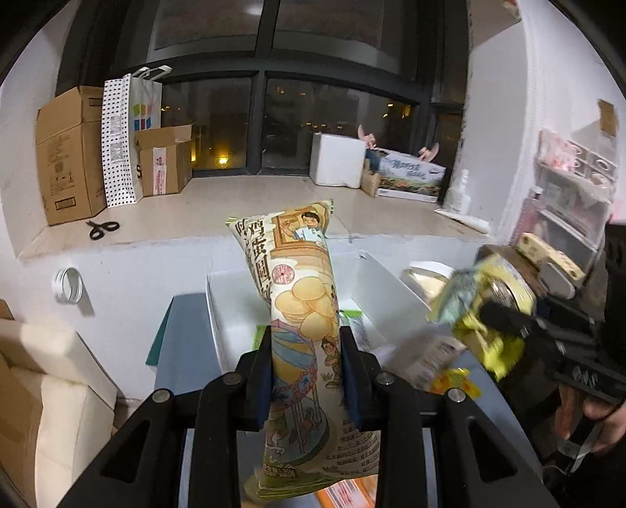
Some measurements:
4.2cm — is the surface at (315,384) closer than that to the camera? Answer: Nope
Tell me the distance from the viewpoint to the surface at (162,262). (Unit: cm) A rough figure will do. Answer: About 41cm
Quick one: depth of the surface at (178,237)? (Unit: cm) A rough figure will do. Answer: About 40cm
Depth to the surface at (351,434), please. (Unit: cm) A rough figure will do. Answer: About 8cm
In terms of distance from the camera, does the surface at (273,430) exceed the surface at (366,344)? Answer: Nope
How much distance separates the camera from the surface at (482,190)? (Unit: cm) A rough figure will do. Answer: About 64cm
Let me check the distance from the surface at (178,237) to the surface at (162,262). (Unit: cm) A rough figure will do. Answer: About 6cm
